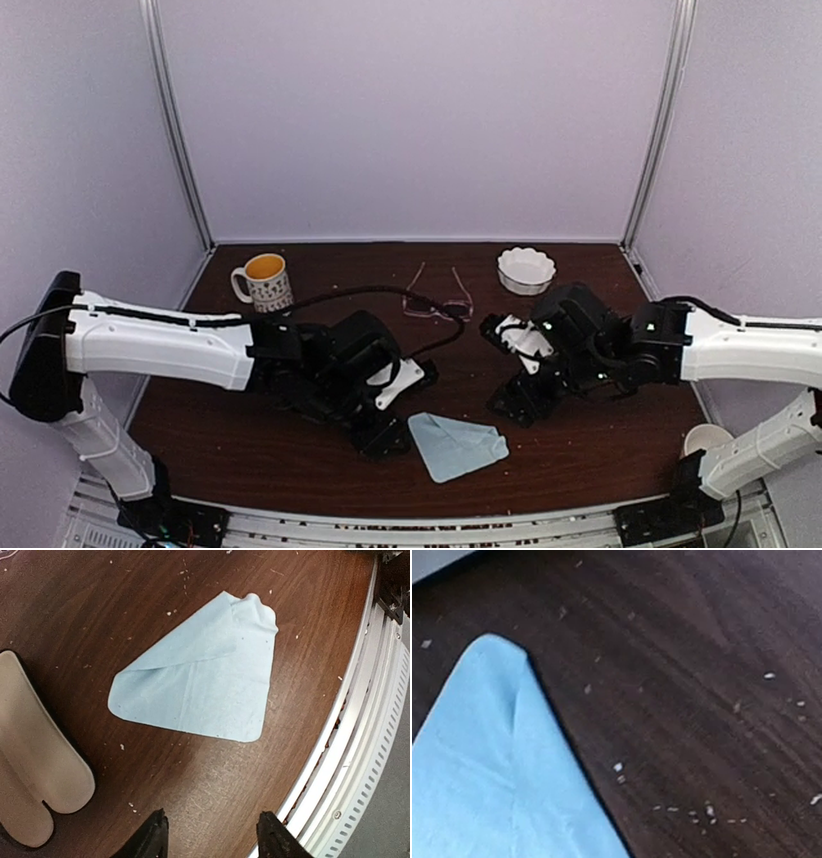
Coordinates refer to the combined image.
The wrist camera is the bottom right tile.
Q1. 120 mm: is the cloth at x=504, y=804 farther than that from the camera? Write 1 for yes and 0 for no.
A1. 1

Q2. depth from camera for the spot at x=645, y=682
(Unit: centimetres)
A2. Looks like 23.9 cm.

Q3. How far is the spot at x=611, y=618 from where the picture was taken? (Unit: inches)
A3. 9.7 in.

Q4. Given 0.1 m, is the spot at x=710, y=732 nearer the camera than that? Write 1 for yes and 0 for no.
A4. 0

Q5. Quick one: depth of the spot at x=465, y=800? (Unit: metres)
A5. About 0.224 m from the camera.

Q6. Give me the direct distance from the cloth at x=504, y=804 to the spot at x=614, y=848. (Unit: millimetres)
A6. My estimate is 56 mm.

